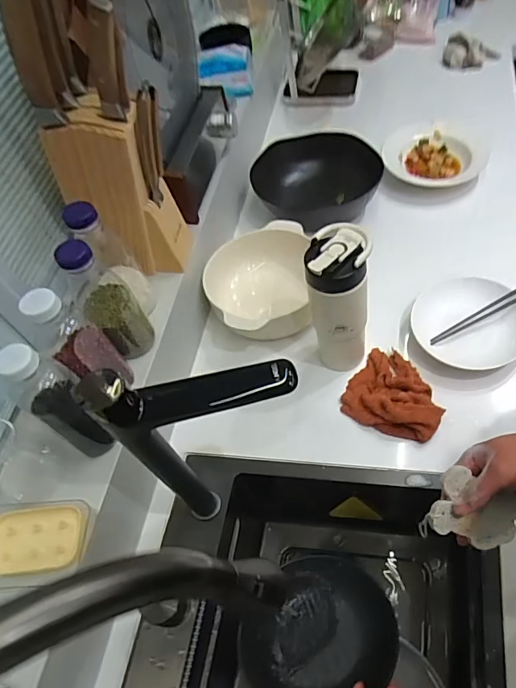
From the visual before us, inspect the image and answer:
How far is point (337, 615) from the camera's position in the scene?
53.1 centimetres

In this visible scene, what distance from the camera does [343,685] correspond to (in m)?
0.452

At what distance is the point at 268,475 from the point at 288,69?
3.442 ft

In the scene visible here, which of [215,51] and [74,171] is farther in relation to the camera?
[215,51]

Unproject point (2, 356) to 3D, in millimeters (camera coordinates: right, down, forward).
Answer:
(-247, 22, 505)

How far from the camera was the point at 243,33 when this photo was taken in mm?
1123

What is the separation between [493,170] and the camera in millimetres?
972

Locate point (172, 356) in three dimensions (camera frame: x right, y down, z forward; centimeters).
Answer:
(-16.7, 4.0, 99.8)

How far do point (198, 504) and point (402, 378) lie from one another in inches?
13.86

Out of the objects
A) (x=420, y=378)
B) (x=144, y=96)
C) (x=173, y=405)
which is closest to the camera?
(x=173, y=405)

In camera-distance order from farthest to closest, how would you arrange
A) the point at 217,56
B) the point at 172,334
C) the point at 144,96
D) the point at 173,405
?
the point at 217,56, the point at 172,334, the point at 144,96, the point at 173,405

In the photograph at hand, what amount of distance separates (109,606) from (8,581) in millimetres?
396

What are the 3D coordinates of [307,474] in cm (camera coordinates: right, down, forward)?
(7.5, 19.9, 65.1)

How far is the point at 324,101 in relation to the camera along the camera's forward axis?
1.266 metres

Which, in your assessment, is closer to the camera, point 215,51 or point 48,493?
point 48,493

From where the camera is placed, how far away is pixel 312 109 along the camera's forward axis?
1.268 m

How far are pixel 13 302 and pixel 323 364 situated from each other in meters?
0.437

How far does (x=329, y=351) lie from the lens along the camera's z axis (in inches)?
29.11

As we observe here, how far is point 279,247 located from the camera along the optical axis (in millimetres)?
881

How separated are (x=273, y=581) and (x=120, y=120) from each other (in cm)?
59.8

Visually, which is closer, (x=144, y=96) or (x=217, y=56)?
(x=144, y=96)

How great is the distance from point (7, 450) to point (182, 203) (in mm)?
453

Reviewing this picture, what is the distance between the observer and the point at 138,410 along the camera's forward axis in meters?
0.439
